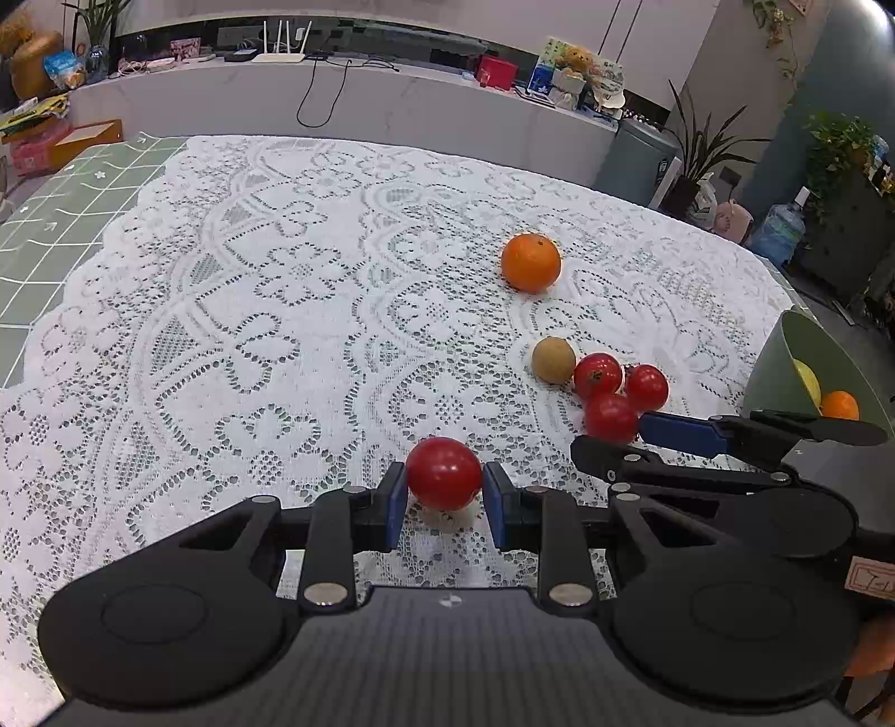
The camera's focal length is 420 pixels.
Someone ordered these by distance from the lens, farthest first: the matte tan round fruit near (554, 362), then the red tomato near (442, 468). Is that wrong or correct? correct
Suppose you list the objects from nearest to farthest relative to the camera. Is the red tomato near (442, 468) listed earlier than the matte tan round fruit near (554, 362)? yes
